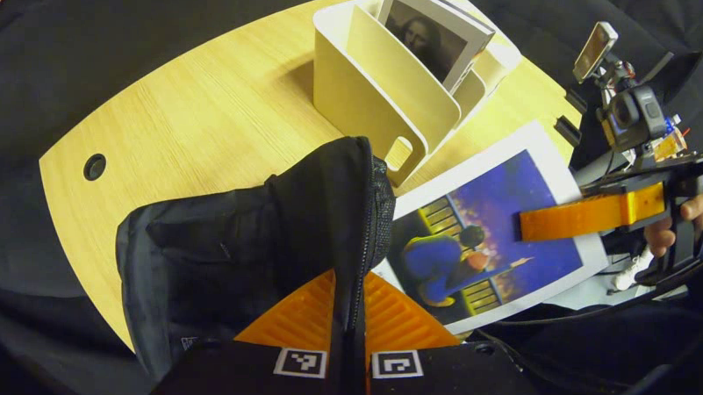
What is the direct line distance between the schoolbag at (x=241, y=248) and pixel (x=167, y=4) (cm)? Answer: 47.0
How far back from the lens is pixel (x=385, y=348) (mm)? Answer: 84
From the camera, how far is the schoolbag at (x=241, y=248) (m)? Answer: 0.304
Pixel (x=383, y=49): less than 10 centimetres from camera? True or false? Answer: false
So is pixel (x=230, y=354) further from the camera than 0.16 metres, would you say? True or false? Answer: false
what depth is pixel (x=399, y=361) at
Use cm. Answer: 7.2
